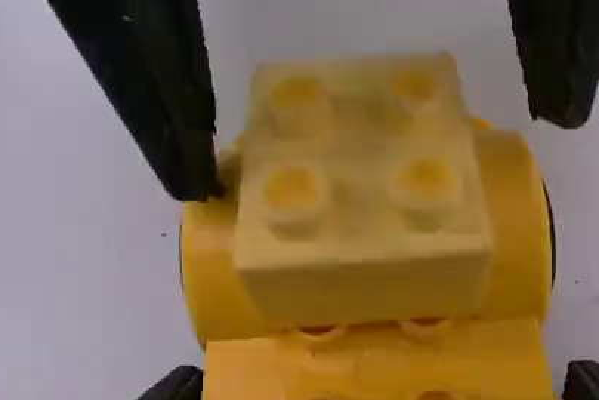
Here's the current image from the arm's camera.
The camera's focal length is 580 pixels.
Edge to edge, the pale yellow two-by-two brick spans 3.3 cm.
